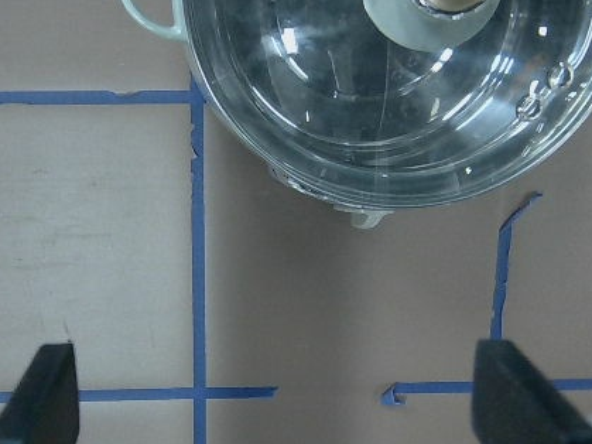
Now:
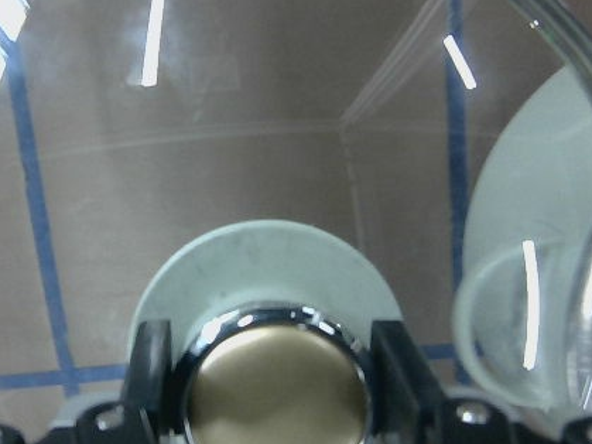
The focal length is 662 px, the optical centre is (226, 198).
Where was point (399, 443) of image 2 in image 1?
on the gripper
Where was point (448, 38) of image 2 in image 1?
out of view
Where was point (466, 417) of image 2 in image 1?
on the gripper
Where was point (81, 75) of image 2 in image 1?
out of view
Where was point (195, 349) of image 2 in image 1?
moved
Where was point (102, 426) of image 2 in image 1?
on the gripper
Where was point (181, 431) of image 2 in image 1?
moved
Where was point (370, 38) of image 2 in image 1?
out of view
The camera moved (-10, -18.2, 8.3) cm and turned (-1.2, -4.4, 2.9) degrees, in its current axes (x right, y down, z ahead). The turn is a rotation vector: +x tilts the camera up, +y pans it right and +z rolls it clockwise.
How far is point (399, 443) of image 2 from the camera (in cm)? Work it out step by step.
In image 1: it moves with the camera, so can't triangulate
Estimated depth ≈ 13.1 cm
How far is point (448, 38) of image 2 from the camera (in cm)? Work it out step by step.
In image 1: out of view, so can't triangulate
Estimated depth ≈ 36.9 cm
